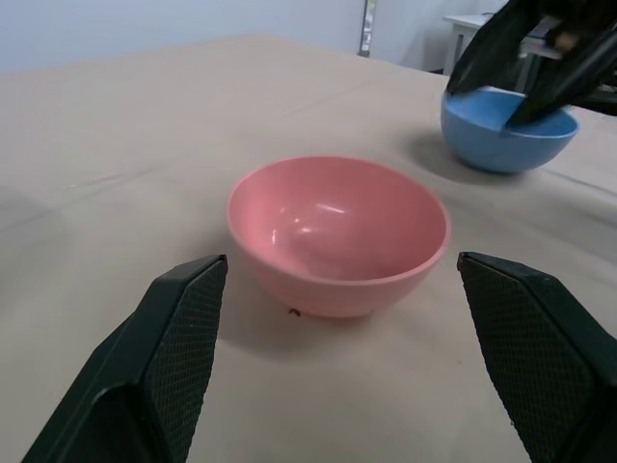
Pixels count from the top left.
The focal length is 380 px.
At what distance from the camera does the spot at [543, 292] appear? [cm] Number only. 7.2
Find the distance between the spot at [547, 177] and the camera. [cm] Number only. 41.2
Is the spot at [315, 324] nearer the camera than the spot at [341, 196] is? Yes
